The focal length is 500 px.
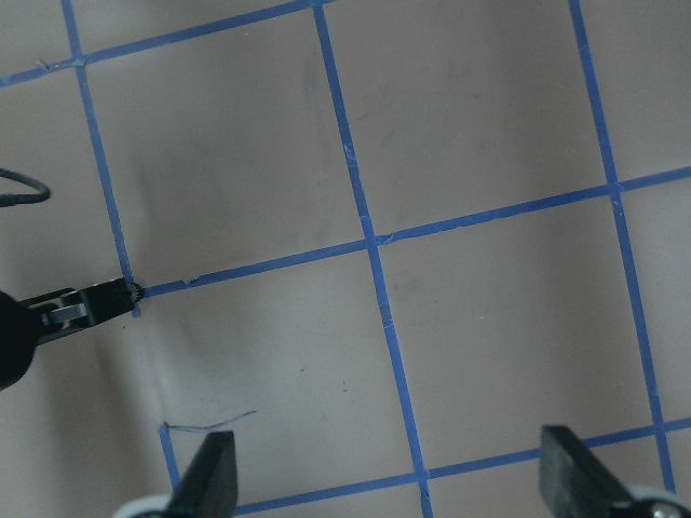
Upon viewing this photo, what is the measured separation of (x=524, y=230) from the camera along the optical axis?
48.5cm

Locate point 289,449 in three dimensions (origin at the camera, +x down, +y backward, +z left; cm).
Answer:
(19.2, -50.6, 5.8)

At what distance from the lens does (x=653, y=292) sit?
483mm

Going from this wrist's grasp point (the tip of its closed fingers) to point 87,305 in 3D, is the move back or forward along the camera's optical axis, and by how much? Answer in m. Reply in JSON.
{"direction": "forward", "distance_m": 0.239}

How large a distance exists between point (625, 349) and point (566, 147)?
20.4 centimetres

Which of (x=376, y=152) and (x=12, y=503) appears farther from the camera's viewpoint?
(x=12, y=503)

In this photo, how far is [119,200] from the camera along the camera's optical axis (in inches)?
19.64

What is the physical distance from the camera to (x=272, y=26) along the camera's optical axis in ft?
1.588

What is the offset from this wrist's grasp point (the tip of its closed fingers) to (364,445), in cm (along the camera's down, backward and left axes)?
(12.9, -34.2, -0.5)

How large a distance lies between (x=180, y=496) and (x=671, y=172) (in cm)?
52.0

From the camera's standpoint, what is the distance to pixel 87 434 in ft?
1.682

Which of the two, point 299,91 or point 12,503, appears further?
point 12,503

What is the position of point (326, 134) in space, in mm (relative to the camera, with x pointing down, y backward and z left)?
(-121, -487, 21)

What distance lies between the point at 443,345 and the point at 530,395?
0.323 ft

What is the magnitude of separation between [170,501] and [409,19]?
0.473 meters

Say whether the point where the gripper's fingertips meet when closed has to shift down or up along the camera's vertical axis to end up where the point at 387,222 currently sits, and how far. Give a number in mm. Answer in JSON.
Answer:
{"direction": "up", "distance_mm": 93}

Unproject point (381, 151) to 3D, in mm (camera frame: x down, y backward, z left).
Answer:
(-104, -486, -33)

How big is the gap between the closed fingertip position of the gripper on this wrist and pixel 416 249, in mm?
341

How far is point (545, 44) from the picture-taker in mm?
475

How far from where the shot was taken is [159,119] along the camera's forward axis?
19.41 inches

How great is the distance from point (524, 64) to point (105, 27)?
1.337 ft

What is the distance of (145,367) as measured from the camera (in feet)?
1.663

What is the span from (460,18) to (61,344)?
509 millimetres

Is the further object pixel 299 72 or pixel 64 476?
pixel 64 476

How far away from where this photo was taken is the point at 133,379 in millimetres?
508
